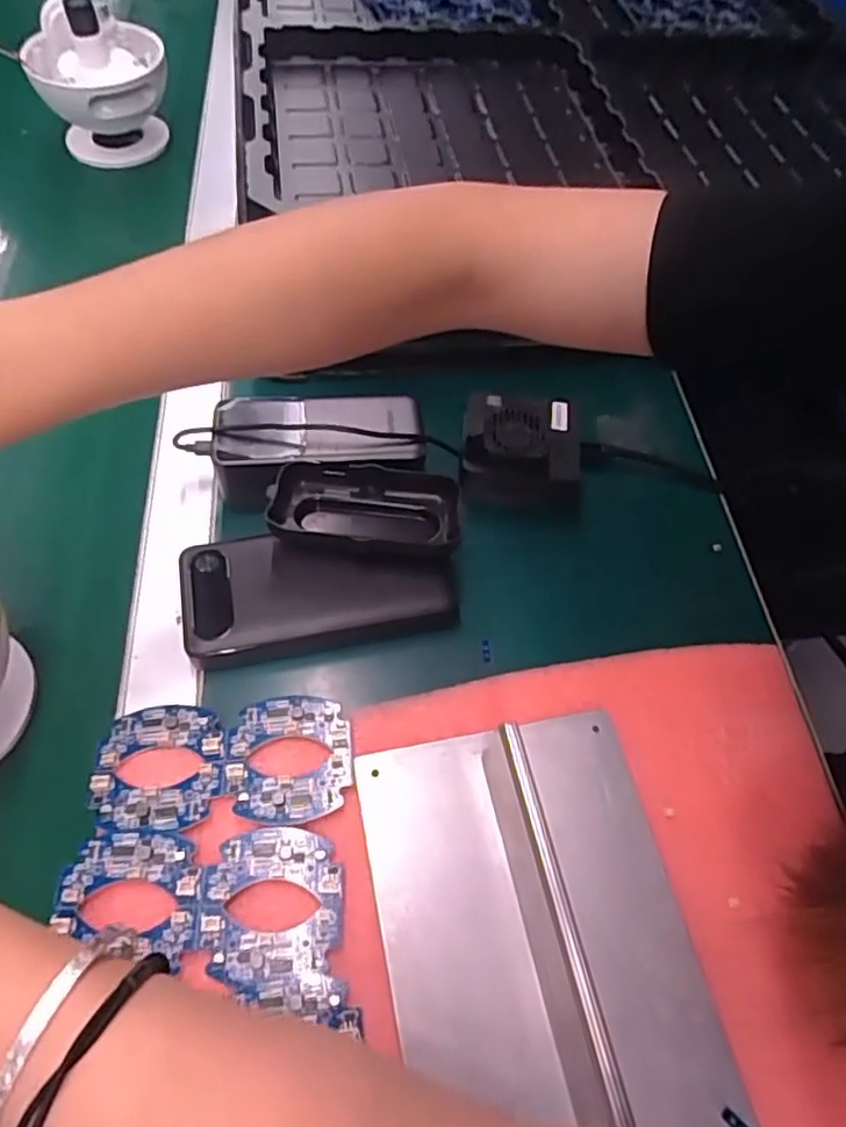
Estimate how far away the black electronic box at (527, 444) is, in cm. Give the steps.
Edges: (461, 451), (580, 451)
Physical span ≈ 8.0 cm
Apparent span = 580 − 461 = 119 px
Focal length ≈ 690 px
Distance from the camera = focal length × physical span / apparent span = 690 × 8.0 / 119 = 46.4 cm
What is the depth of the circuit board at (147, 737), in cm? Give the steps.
Edges: (92, 772), (222, 771)
Physical span ≈ 6.6 cm
Apparent span = √((222 − 92)² + (772 − 771)²) = 130 px
Distance from the camera = focal length × physical span / apparent span = 690 × 6.6 / 130 = 35.0 cm
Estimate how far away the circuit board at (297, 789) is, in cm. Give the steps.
Edges: (292, 695), (292, 825)
Physical span ≈ 6.7 cm
Apparent span = 825 − 695 = 130 px
Distance from the camera = focal length × physical span / apparent span = 690 × 6.7 / 130 = 35.6 cm
